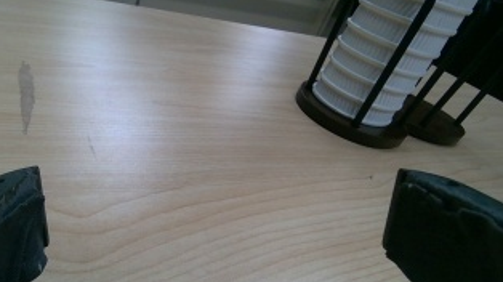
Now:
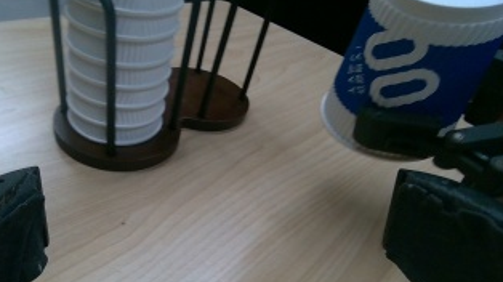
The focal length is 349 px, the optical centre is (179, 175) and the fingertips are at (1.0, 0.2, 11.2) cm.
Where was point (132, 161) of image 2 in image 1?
[372, 136]
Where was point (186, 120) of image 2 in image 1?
[410, 126]
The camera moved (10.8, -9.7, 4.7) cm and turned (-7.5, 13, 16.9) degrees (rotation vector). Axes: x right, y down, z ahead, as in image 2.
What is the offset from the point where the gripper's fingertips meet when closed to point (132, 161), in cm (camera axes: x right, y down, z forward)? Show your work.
In image 1: (372, 136)
Lens distortion: small
With the camera's turn undone = (372, 136) rotated by (7.5, -13, -16.9) degrees = (260, 54)
Parallax in x = 260 - 132 = 128 px
Pixels from centre = 260 - 179 = 81 px
Depth = (focal length * move right - pixels from centre * move ahead) / parallax = (349 * 10.8 - 81 * 4.7) / 128 = (3769.2 - 380.7) / 128 = 3388.5 / 128 = 26.5 cm
Right of the camera = (x - centre x) * depth / focal length = (132 - 179) * 26.5 / 349 = -3.6 cm
Down from the camera = (y - centre y) * depth / focal length = (161 - 175) * 26.5 / 349 = -1.1 cm
From the fingertips = (right, down, depth) - fingertips = (-3.6, -1.1, 26.5) - (1.0, 0.2, 11.2) = (-4.6, -1.3, 15.3) cm
Is that point where the fingertips would close? no
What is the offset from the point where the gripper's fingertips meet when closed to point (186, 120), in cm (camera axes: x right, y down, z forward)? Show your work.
In image 1: (410, 126)
Lens distortion: small
With the camera's turn undone = (410, 126) rotated by (7.5, -13, -16.9) degrees = (289, 36)
Parallax in x = 289 - 186 = 103 px
Pixels from centre = 289 - 179 = 110 px
Depth = (focal length * move right - pixels from centre * move ahead) / parallax = (349 * 10.8 - 110 * 4.7) / 103 = (3769.2 - 517) / 103 = 3252.2 / 103 = 31.6 cm
Right of the camera = (x - centre x) * depth / focal length = (186 - 179) * 31.6 / 349 = 0.6 cm
Down from the camera = (y - centre y) * depth / focal length = (120 - 175) * 31.6 / 349 = -5.0 cm
From the fingertips = (right, down, depth) - fingertips = (0.6, -5.0, 31.6) - (1.0, 0.2, 11.2) = (-0.4, -5.2, 20.4) cm
Is that point where the fingertips would close? no
